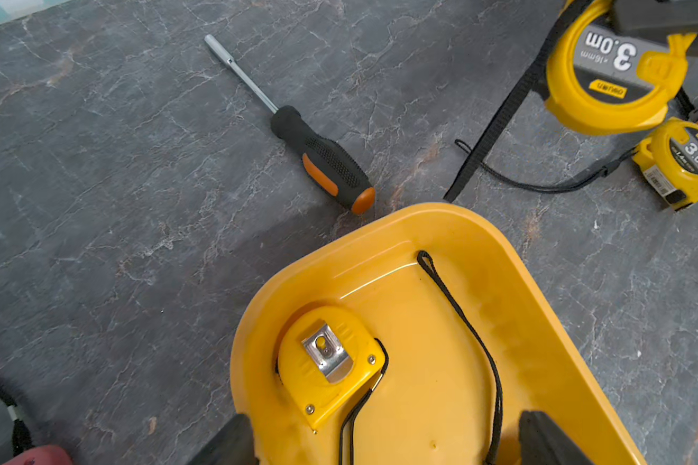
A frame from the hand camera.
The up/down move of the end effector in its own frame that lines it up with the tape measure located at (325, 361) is 6.8 cm down.
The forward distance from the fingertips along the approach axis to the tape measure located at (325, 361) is 9.2 cm.
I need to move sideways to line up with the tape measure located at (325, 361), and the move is 3.4 cm left.
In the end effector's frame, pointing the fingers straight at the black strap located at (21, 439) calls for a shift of 20.1 cm left and 9.5 cm down.
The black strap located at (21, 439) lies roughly 23.2 cm from the fingertips.
